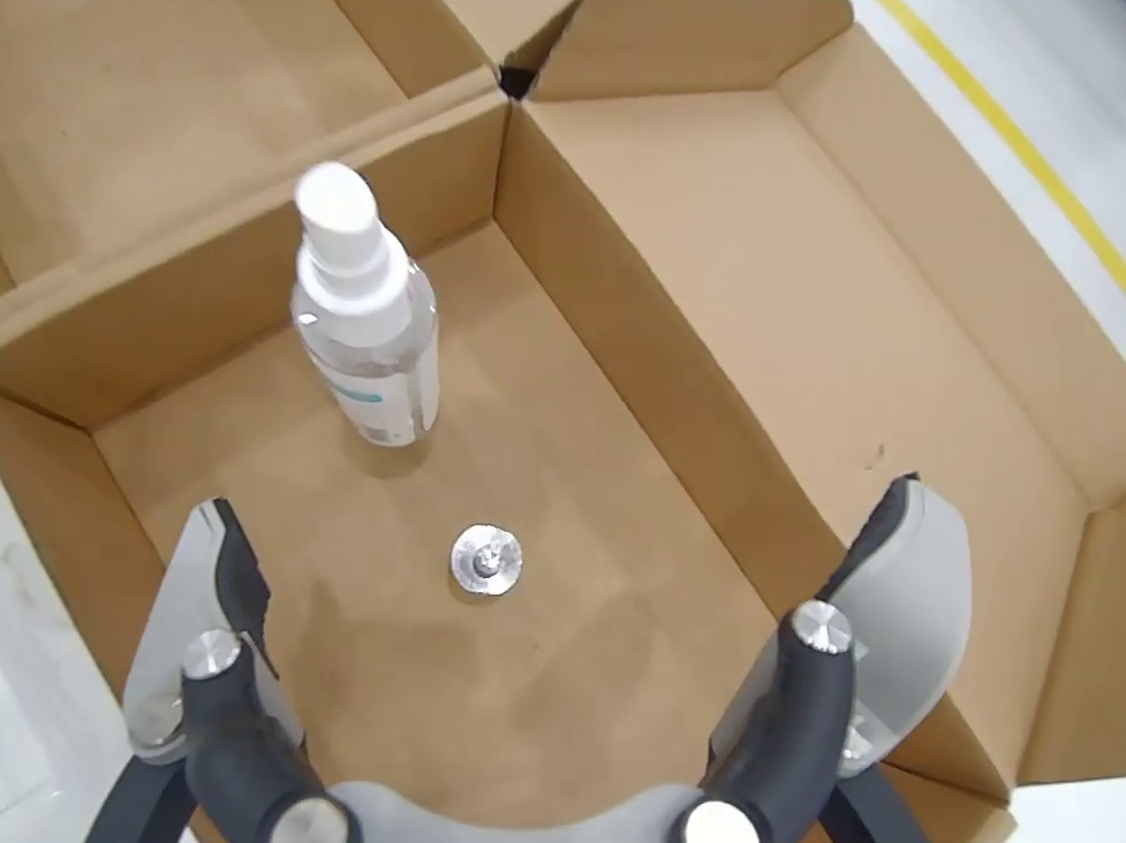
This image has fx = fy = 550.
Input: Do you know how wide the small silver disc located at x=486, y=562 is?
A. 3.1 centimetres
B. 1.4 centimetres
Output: A
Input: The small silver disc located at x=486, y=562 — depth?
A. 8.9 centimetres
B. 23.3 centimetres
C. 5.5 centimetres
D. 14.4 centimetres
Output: B
